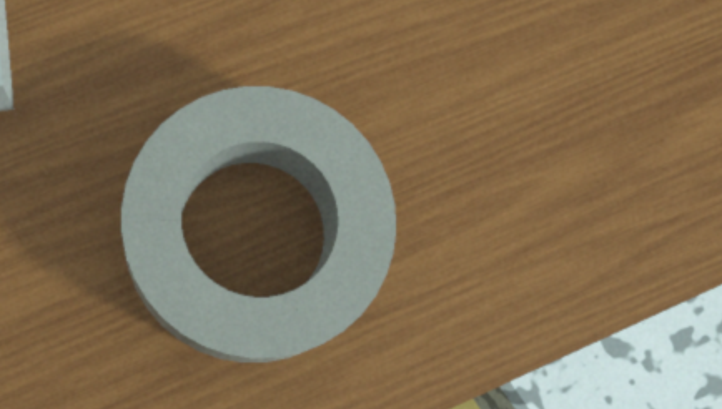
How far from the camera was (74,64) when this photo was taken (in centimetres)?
23.5

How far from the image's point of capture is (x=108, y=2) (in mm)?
239

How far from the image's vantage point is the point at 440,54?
252 mm

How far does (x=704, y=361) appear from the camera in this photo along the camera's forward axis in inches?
9.82

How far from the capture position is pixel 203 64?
24.1 cm

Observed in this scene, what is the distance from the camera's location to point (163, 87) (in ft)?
0.781

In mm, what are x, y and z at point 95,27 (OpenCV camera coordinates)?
(-60, -40, 238)

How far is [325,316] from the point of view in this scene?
0.708 ft

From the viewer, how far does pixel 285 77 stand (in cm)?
24.4

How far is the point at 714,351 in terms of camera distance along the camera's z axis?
9.85 inches
